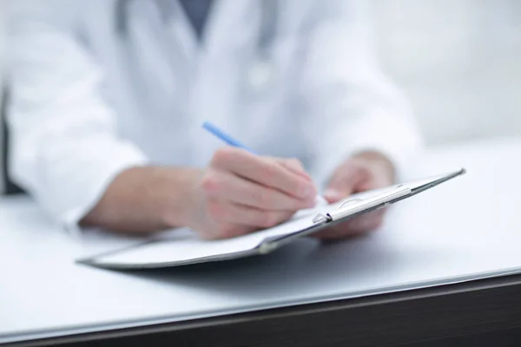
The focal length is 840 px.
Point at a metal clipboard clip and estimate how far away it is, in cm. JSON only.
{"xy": [362, 205], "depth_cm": 59.9}
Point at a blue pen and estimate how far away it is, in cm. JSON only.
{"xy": [240, 146], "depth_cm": 74.4}
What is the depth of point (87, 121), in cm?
91.9
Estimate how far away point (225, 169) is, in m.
0.708
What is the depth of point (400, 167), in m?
0.904
